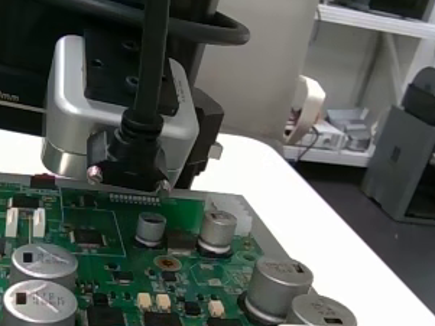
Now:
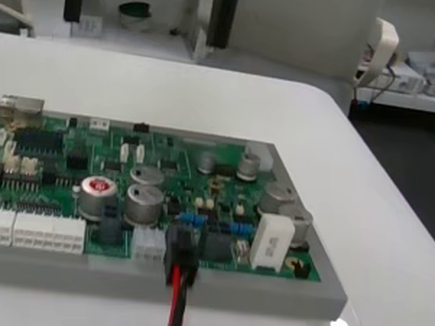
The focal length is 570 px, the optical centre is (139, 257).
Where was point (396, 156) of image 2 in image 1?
hidden
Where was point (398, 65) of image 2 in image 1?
[319, 123]
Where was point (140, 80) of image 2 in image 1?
hidden
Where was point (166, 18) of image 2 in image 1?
hidden
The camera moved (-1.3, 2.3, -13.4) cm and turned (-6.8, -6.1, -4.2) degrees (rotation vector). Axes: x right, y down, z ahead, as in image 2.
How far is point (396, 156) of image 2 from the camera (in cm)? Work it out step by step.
In image 1: hidden, so can't triangulate
Depth: about 255.3 cm
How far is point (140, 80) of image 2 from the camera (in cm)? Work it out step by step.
In image 1: hidden, so can't triangulate
Depth: about 87.6 cm
